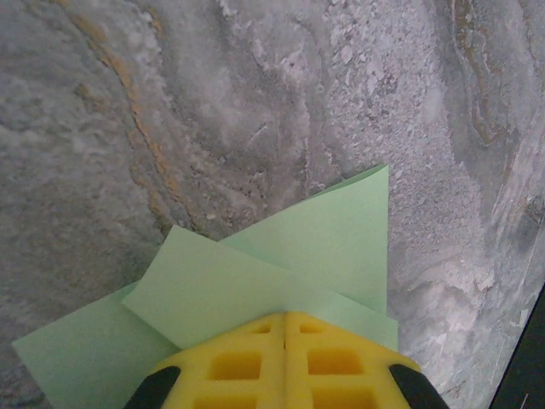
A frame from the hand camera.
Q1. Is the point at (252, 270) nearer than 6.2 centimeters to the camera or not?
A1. No

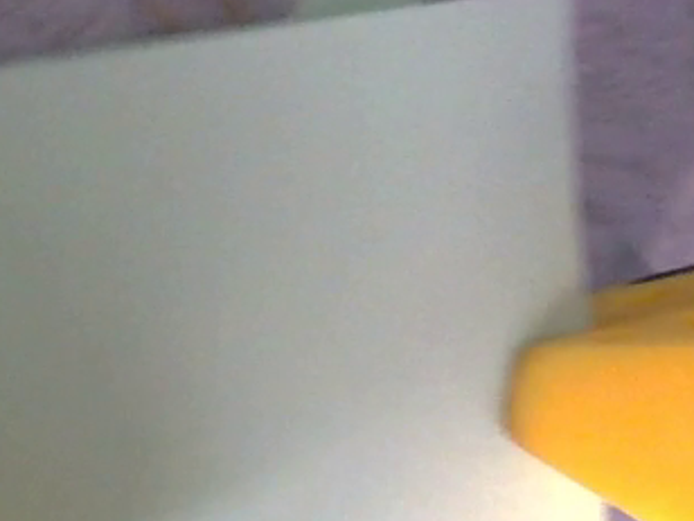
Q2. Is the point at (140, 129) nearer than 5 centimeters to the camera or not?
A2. No

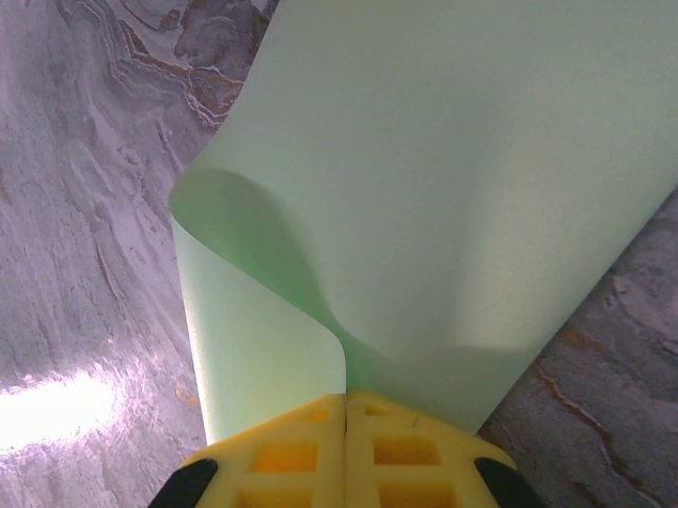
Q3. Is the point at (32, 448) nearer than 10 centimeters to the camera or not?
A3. No

